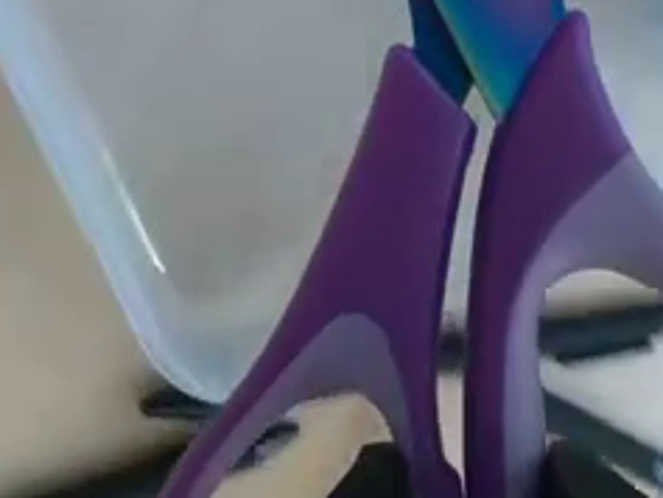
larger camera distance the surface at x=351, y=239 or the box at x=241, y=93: The box at x=241, y=93
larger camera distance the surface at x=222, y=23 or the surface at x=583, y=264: The surface at x=222, y=23
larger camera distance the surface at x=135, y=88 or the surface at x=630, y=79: The surface at x=630, y=79
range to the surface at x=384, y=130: 0.10m
